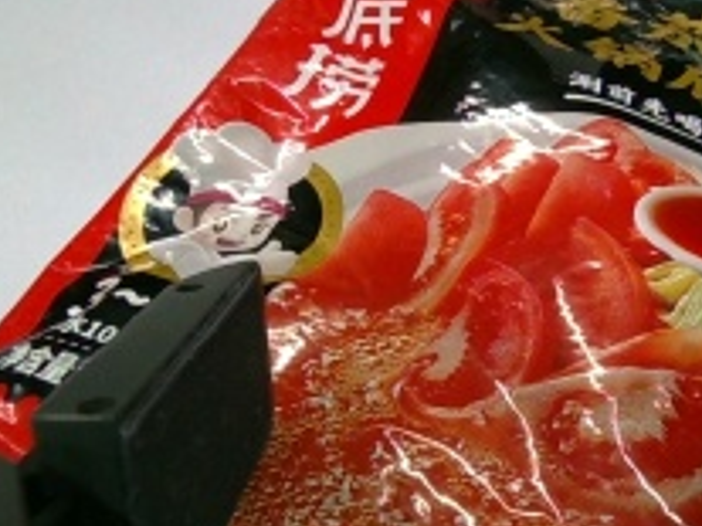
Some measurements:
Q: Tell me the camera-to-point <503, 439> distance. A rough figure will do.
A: 99 mm
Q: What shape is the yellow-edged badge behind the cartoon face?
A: It is a rounded oval.
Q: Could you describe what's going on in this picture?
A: A shiny red and black food packet with Chinese writing lies on a pale surface. Its front shows cut tomatoes and a cartoon character in a chef's hat. A black gripper finger juts in from the lower left, covering part of the packet.
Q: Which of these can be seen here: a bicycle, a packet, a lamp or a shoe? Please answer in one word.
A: Packet
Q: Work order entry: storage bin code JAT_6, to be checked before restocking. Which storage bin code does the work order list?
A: Bin code JAT_6
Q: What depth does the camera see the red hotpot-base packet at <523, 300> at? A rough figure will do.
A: 113 mm
